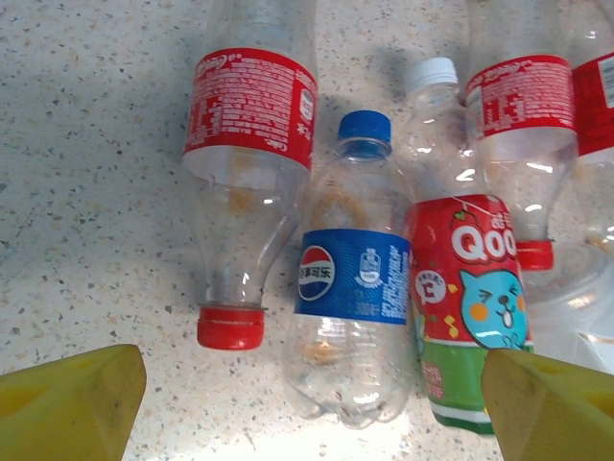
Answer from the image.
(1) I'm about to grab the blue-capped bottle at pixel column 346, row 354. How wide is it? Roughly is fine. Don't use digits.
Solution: Fifty-three millimetres.
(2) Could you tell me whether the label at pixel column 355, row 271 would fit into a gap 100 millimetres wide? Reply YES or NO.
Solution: YES.
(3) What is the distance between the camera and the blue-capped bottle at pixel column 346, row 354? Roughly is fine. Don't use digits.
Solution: One hundred sixty-five millimetres.
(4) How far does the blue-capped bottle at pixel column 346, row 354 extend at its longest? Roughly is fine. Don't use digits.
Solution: One hundred fifty-five millimetres.
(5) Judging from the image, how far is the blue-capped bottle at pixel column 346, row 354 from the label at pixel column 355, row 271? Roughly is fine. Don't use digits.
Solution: Thirty-seven millimetres.
